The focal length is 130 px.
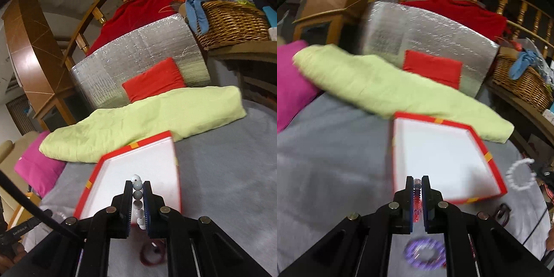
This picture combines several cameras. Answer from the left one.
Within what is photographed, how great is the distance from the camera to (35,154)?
1.879ft

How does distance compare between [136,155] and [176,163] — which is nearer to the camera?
[176,163]

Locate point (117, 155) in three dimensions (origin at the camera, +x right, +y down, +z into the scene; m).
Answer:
(-0.072, 0.061, 0.452)

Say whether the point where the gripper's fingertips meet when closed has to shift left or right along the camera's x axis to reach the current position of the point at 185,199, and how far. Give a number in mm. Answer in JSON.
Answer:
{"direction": "right", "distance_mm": 89}

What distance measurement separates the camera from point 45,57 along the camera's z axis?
2.520 feet

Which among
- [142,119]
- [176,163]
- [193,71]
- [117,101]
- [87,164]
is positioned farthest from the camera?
[117,101]

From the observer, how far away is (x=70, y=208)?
0.332 meters

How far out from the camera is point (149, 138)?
0.405 meters

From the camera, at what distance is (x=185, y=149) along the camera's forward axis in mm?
335

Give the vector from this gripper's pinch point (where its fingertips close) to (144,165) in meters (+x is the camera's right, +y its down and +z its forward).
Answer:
(0.019, 0.025, 0.221)

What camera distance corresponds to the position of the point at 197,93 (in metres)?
0.388

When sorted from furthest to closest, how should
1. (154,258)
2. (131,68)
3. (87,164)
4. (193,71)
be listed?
(131,68)
(193,71)
(87,164)
(154,258)

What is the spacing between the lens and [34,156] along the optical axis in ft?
1.855

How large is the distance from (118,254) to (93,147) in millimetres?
380

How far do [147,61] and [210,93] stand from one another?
2.069 ft

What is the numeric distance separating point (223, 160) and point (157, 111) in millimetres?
280

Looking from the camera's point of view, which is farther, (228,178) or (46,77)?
(46,77)

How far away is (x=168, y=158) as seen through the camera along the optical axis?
1.069ft

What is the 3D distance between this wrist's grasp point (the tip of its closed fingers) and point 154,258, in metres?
0.141

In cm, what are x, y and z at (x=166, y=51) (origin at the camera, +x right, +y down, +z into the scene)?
(19.2, -59.9, 73.3)

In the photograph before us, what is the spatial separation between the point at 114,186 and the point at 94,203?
73mm

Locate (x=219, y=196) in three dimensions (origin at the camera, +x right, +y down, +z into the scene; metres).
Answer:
(0.147, 0.101, 0.185)

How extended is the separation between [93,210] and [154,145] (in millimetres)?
260

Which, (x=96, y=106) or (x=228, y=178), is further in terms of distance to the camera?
(x=96, y=106)

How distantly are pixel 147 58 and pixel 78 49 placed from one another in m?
0.731

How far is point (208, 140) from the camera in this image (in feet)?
1.069

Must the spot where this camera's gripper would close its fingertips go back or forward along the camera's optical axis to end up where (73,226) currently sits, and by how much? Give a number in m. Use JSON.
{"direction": "back", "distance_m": 0.071}
